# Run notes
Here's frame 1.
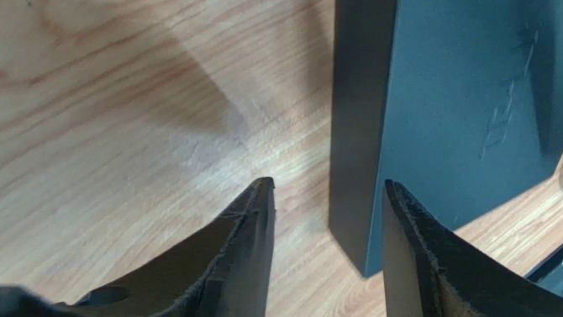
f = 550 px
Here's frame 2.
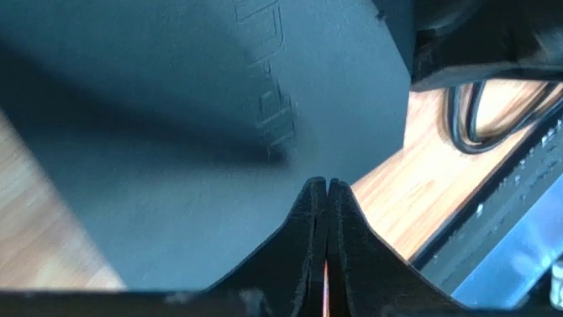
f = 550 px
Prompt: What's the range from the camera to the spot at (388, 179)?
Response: About 265 millimeters

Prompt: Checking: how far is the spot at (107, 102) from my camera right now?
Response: About 122 millimeters

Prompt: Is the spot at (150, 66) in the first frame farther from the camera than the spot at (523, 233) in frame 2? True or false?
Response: False

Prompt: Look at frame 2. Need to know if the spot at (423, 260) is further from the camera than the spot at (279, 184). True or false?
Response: True

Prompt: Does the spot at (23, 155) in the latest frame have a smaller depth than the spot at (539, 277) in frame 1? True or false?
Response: True

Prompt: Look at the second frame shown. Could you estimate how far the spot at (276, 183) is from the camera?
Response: About 163 millimeters

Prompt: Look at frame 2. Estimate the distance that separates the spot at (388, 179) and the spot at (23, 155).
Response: About 176 millimeters

